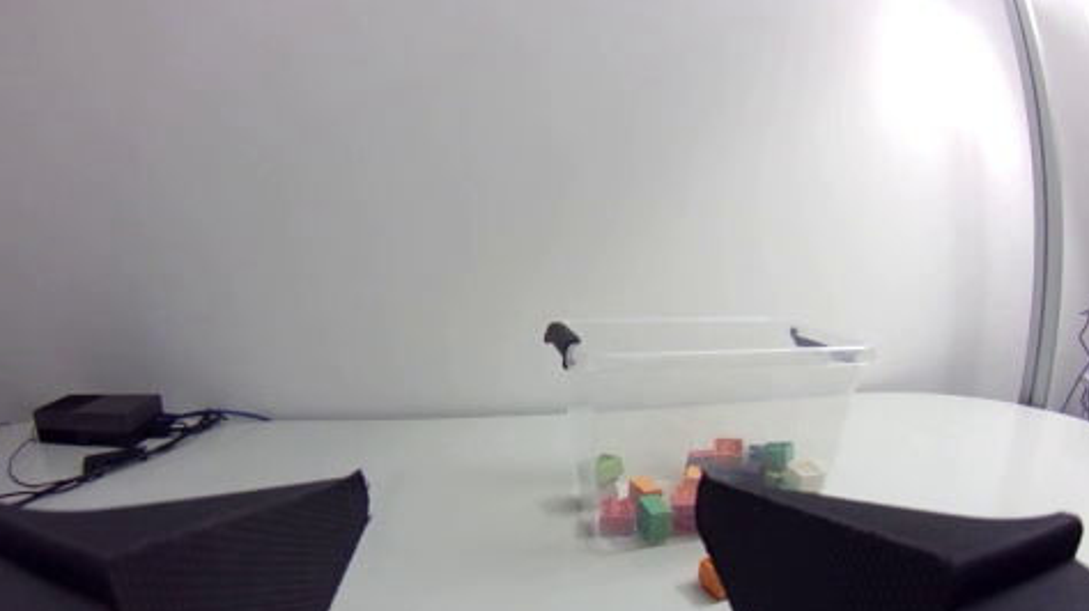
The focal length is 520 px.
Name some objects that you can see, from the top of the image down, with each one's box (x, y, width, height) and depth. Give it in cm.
- clear plastic bin: [544, 319, 329, 230]; 39.7 cm
- green block: [760, 441, 35, 32]; 41.9 cm
- red block: [671, 480, 25, 55]; 42.6 cm
- green block: [636, 496, 37, 48]; 42.6 cm
- red block: [597, 498, 37, 39]; 42.4 cm

